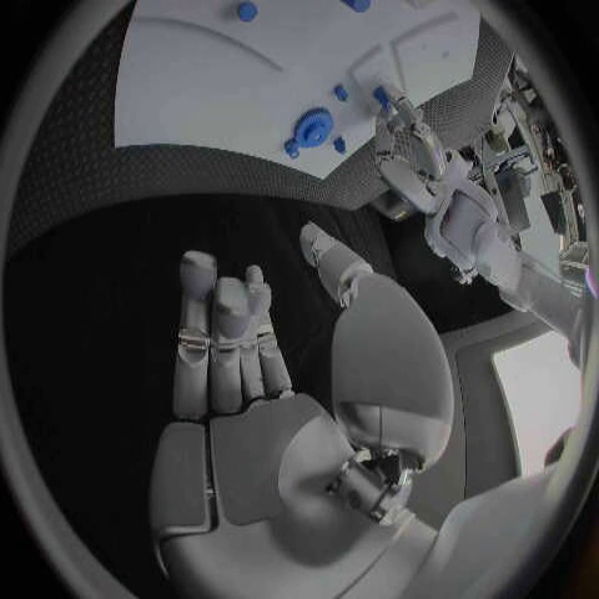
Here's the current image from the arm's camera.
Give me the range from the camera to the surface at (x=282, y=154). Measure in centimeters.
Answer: 24.3 cm or so.
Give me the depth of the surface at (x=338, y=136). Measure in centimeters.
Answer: 24.5 cm or so.
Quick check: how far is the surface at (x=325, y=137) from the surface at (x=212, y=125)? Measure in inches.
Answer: That's roughly 6.4 in.
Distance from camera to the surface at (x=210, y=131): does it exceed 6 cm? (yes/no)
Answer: yes
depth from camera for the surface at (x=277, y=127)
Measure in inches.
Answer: Maybe 7.4 in.
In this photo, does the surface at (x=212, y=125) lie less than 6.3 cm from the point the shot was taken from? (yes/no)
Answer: no
